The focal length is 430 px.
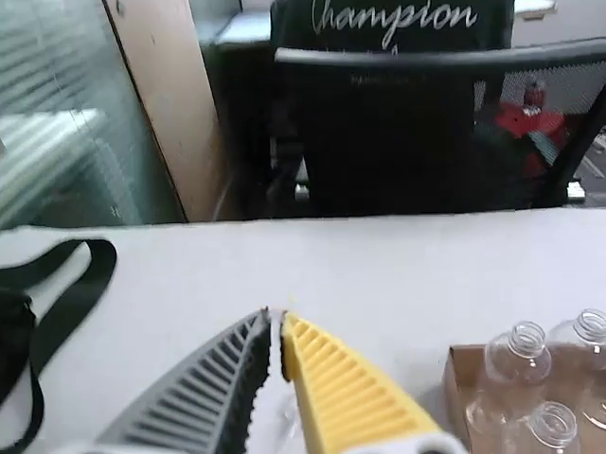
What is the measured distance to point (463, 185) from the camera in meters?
0.757

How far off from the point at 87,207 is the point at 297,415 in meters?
0.774

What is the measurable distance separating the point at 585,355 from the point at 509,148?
1.587 feet

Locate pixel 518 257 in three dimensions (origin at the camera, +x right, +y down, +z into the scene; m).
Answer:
(0.238, 0.033, 0.478)

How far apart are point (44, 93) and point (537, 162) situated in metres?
0.906

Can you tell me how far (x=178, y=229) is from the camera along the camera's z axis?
2.053 ft

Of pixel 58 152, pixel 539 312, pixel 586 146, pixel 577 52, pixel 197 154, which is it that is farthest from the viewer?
pixel 197 154

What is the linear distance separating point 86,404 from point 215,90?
1.269 meters

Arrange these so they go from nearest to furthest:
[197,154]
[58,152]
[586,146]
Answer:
1. [586,146]
2. [58,152]
3. [197,154]

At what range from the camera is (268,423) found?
36.4 centimetres

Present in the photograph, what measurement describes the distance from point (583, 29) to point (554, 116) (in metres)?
1.626

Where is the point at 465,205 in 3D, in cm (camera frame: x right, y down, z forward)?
(29.5, -4.1, 78.6)

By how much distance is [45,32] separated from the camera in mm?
821

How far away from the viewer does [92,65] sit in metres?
0.937

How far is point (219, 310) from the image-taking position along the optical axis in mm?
482

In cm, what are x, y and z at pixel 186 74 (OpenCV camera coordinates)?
(-35.4, -46.0, 128.3)

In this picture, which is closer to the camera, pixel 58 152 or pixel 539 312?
pixel 539 312

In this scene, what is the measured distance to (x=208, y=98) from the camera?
1.427 meters

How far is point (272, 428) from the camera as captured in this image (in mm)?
360

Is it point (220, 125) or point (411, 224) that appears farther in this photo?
point (220, 125)

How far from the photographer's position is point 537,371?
277mm

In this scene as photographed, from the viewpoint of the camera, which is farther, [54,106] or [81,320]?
[54,106]

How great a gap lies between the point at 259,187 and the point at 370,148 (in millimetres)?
1119
